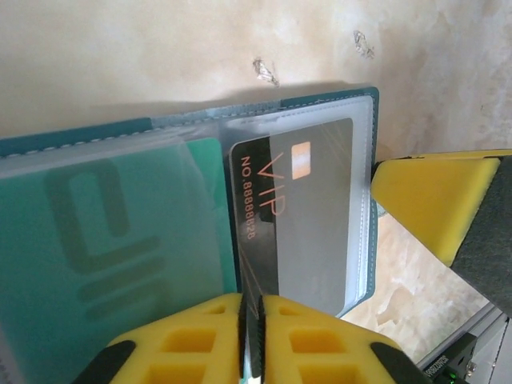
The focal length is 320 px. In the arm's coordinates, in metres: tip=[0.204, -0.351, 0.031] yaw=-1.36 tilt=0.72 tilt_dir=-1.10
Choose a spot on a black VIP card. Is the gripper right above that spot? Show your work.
Black VIP card: at (290, 176)
Where the gripper would land: (240, 300)
Error right in the picture ≈ 0.021 m
Error up in the picture ≈ 0.036 m
Picture right, in the arm's axes = (cos(yaw), sin(yaw)) = (cos(-1.36), sin(-1.36)) = (0.209, -0.978)
Picture up, in the arm's axes = (-sin(yaw), cos(yaw)) = (0.978, 0.209)
Move = error right × picture right + error up × picture up = 0.021 × (0.209, -0.978) + 0.036 × (0.978, 0.209) = (0.040, -0.013) m
New position = tip + move = (0.204, -0.351) + (0.040, -0.013) = (0.244, -0.364) m
Distance to move = √(0.040² + (-0.013)²) = 0.042 m
Lined up (within 0.02 m)? 0.042 ≥ 0.02, so no
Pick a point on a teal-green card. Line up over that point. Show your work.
Teal-green card: at (116, 242)
Where the gripper would land: (240, 300)
Error right in the picture ≈ -0.035 m
Error up in the picture ≈ 0.030 m
Picture right, in the arm's axes = (cos(yaw), sin(yaw)) = (cos(-1.36), sin(-1.36)) = (0.209, -0.978)
Picture up, in the arm's axes = (-sin(yaw), cos(yaw)) = (0.978, 0.209)
Move = error right × picture right + error up × picture up = -0.035 × (0.209, -0.978) + 0.030 × (0.978, 0.209) = (0.022, 0.041) m
New position = tip + move = (0.204, -0.351) + (0.022, 0.041) = (0.226, -0.310) m
Distance to move = √(0.022² + 0.041²) = 0.047 m
Lined up before the move (within 0.02 m)? 0.047 ≥ 0.02, so no
